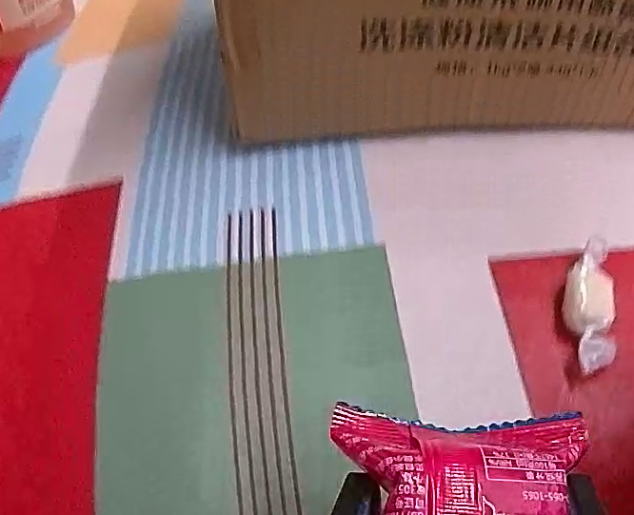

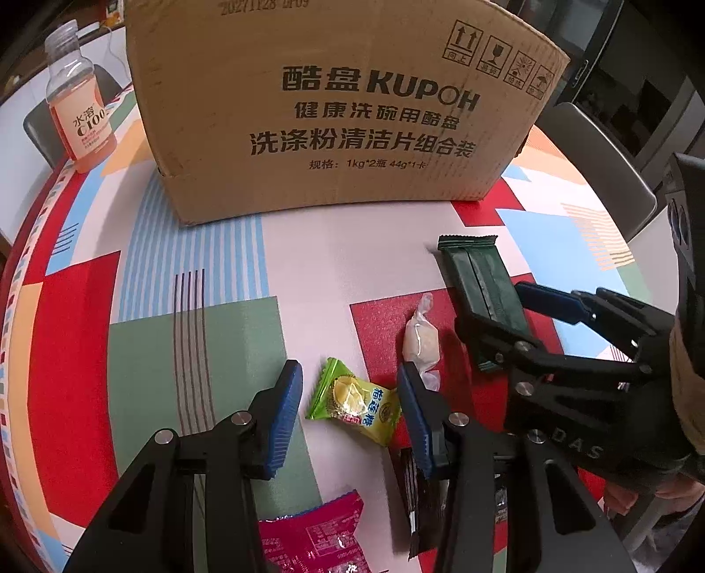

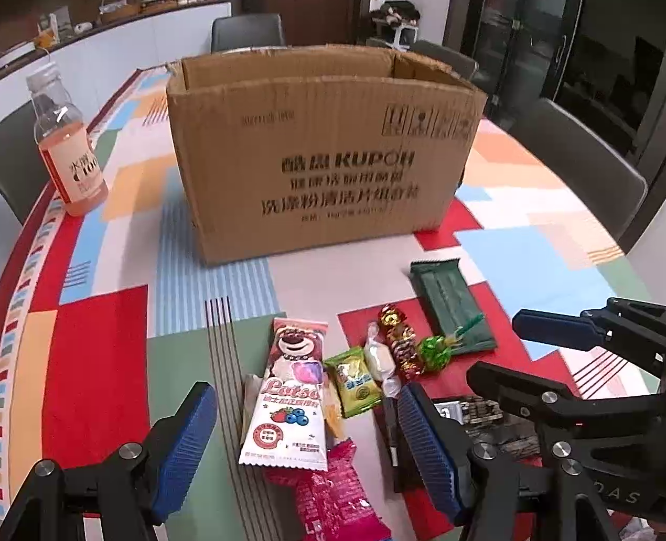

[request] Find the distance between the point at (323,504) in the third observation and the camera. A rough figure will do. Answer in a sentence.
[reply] The distance between the camera and the point at (323,504) in the third observation comes out to 5 in.
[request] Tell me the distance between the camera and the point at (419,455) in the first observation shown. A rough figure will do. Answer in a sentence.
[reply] The point at (419,455) in the first observation shown appears at a camera distance of 4 in.
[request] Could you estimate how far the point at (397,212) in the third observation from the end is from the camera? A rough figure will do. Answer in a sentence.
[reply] The camera sees the point at (397,212) in the third observation from the end at a depth of 9 in.
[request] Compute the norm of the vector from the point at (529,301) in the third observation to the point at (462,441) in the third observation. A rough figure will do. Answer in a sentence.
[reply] A straight line from the point at (529,301) in the third observation to the point at (462,441) in the third observation would be 10 in long.
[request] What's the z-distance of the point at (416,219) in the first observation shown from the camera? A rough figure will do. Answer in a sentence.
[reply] Seen from the camera, the point at (416,219) in the first observation shown lies at a depth of 9 in.
